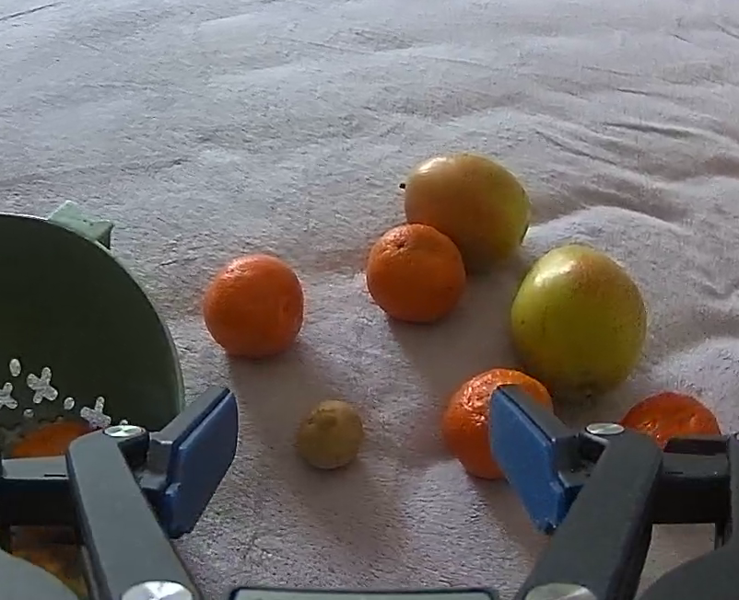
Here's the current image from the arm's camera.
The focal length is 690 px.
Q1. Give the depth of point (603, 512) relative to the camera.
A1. approx. 3.2 inches

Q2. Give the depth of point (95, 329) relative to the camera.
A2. approx. 10.1 inches

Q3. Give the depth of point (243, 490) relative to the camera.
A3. approx. 10.3 inches

